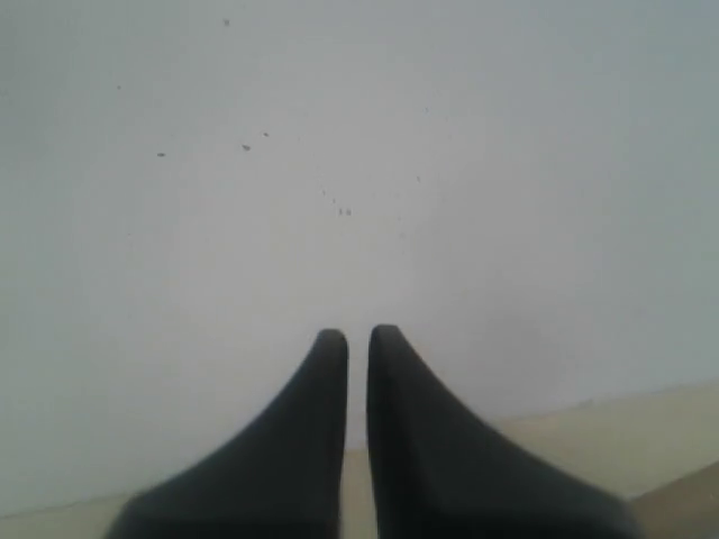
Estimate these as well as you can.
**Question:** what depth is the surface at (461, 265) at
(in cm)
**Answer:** 69.2 cm

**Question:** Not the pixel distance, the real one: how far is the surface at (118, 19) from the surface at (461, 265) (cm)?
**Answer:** 47.7 cm

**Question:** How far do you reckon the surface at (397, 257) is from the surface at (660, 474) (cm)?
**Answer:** 36.8 cm

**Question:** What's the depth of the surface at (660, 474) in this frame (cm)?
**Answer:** 59.8 cm

